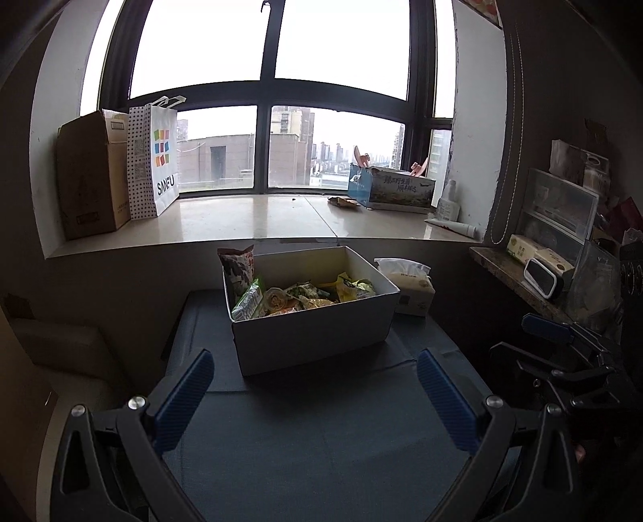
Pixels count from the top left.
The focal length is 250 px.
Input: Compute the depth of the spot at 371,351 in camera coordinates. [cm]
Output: 45.4 cm
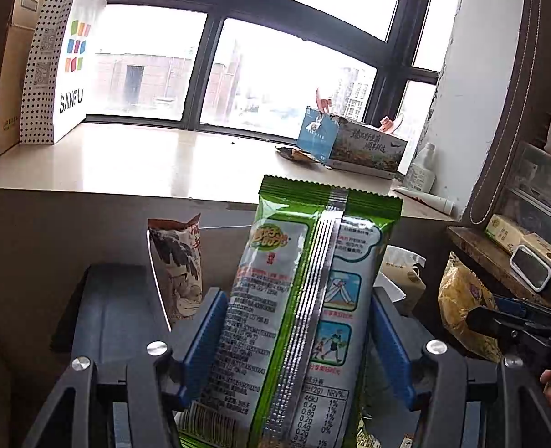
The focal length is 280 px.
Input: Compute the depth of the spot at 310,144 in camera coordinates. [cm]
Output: 91.6 cm
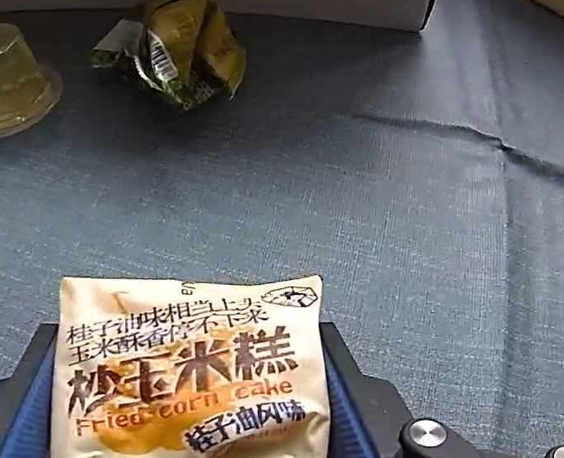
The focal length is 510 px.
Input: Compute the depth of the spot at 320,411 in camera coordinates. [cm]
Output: 9.6 cm
